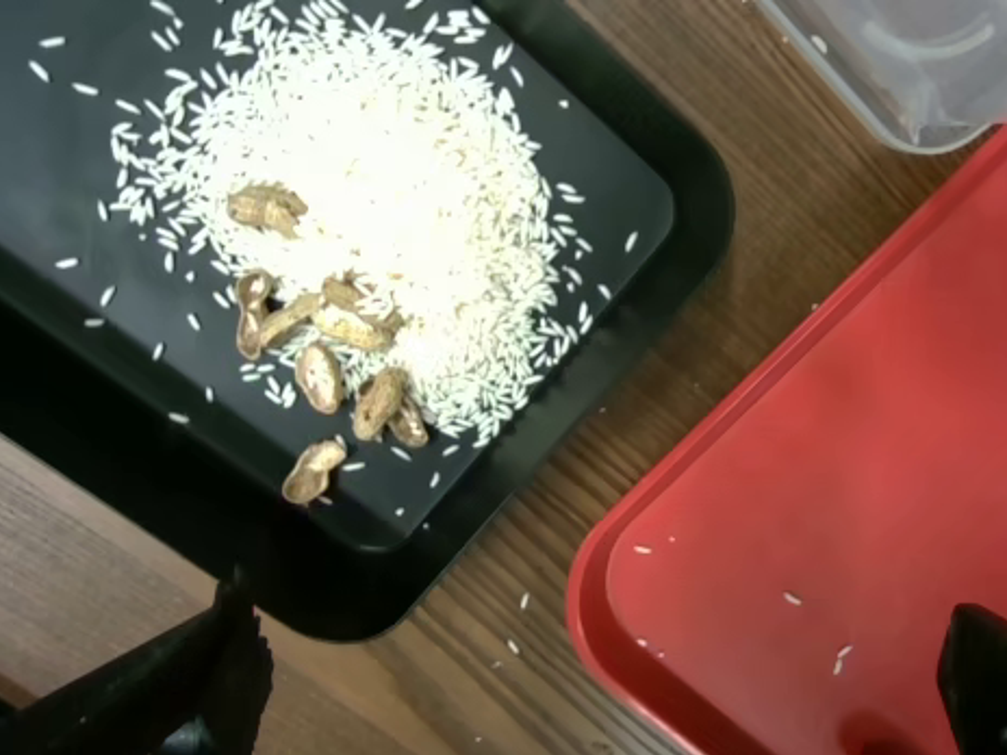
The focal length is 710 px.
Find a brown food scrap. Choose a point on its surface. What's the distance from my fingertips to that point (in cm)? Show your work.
Where the fingertips would meet: pixel (596, 641), depth: about 9.5 cm
Brown food scrap: pixel (315, 367), depth: about 22.7 cm
Forward = object depth - fingertip depth = 22.7 - 9.5 = 13.2 cm
Right of the fingertips: about -9.2 cm
Down from the fingertips: about -4.2 cm
Distance = sqrt(forward^2 + right^2 + down^2) = sqrt(13.2^2 + (-9.2)^2 + (-4.2)^2) = 16.6 cm
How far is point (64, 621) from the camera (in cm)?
25.7
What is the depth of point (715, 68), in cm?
21.5
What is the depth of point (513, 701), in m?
0.273
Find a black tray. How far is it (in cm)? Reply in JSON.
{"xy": [66, 398], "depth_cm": 21.6}
